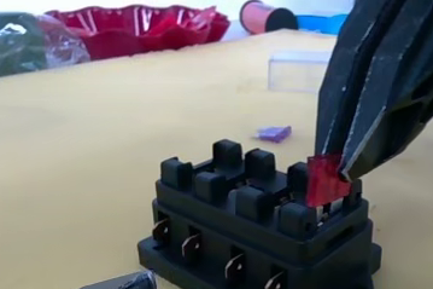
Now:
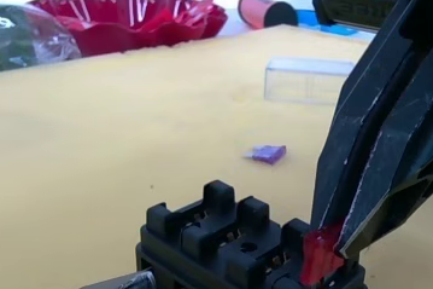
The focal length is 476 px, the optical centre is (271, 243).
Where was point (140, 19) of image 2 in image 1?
[146, 28]
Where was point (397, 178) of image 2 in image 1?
[392, 96]
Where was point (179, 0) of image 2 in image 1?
[182, 10]
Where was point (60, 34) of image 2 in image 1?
[71, 39]
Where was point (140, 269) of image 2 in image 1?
[157, 222]
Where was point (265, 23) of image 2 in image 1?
[267, 28]
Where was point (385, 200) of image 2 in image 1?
[382, 118]
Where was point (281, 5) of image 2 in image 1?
[281, 11]
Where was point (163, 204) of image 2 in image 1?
[175, 158]
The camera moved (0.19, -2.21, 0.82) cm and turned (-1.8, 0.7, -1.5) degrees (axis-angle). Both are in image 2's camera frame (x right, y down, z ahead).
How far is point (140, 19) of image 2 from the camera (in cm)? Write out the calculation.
Match in image 1: (146, 28)
Lens distortion: small
Without the rotation = (146, 28) rotated by (1.8, -0.7, 1.5) degrees = (144, 6)
Parallax in y = 6 − 19 = -13 px
Pixels from centre = 6 − 243 = -237 px
Depth = (focal length × move down − pixels from centre × move ahead) ÷ parallax = (476 × (-2.21) − (-237) × 0.82) ÷ (-13) = (-1051.96 − (-194.34)) ÷ (-13) = -857.62 ÷ (-13) = 66.0 cm
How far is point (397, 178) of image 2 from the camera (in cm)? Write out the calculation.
Match in image 1: (392, 96)
Lens distortion: small
Without the rotation = (392, 96) rotated by (1.8, -0.7, 1.5) degrees = (391, 83)
Parallax in y = 83 − 178 = -95 px
Pixels from centre = 83 − 243 = -160 px
Depth = (focal length × move down − pixels from centre × move ahead) ÷ parallax = (476 × (-2.21) − (-160) × 0.82) ÷ (-95) = (-1051.96 − (-131.2)) ÷ (-95) = -920.76 ÷ (-95) = 9.7 cm
